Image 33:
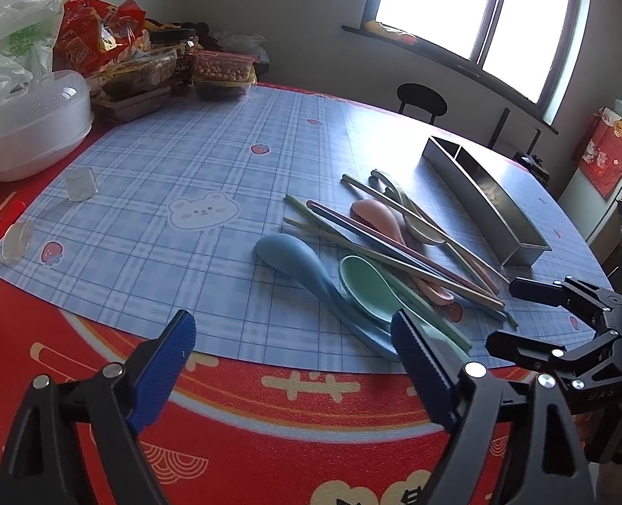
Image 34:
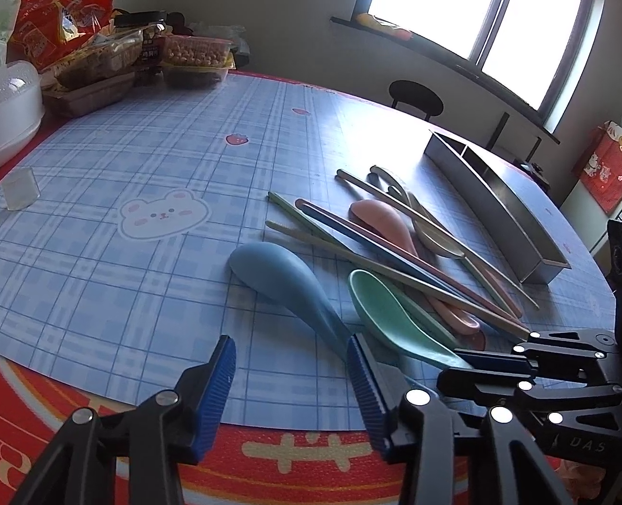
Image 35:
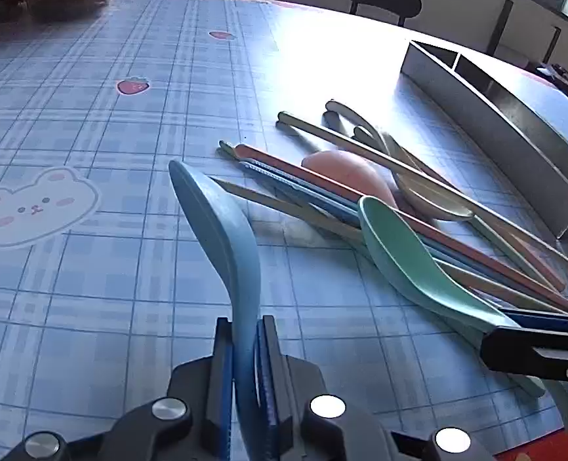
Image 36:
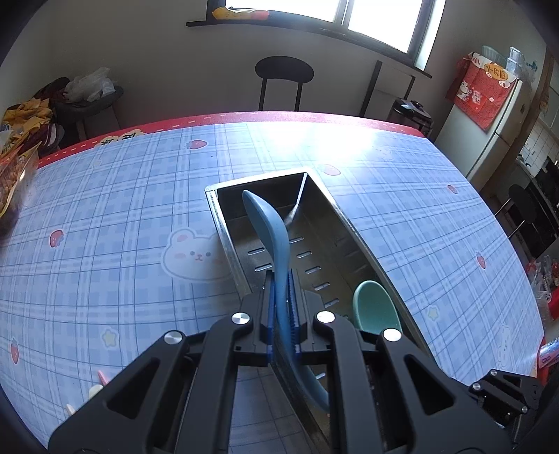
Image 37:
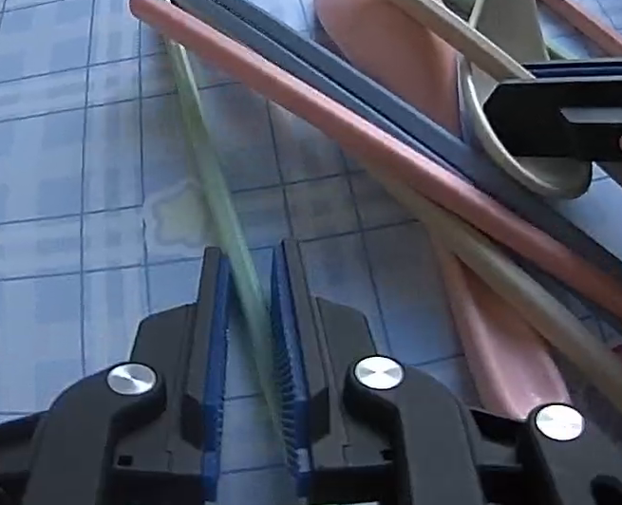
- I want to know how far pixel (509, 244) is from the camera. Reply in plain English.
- 125 millimetres, roughly.
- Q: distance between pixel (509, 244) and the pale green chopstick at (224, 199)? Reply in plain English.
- The distance is about 68 millimetres.
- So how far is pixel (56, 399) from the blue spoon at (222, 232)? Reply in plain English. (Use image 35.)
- ~84 millimetres
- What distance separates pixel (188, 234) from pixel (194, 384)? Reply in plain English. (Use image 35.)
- Looks like 103 millimetres.
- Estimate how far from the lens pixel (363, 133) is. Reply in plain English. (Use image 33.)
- About 466 millimetres.
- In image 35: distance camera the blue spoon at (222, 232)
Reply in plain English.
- 116 millimetres or so.
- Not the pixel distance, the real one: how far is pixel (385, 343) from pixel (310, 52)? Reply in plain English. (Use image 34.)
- Best guess: 1295 millimetres.
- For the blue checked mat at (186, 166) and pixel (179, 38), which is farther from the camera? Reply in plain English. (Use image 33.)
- Pixel (179, 38), it's more distant.
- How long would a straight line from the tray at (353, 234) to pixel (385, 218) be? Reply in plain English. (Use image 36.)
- ~101 millimetres
